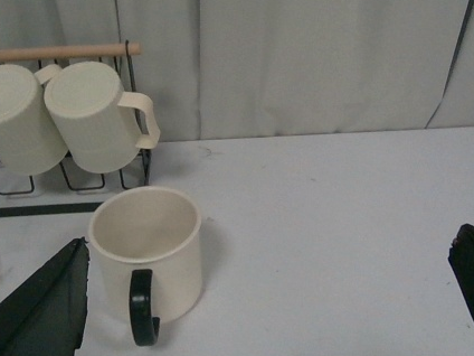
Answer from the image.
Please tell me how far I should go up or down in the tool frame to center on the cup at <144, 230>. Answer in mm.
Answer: down: 227
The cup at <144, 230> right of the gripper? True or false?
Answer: false
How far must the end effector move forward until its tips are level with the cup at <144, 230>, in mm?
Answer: 261
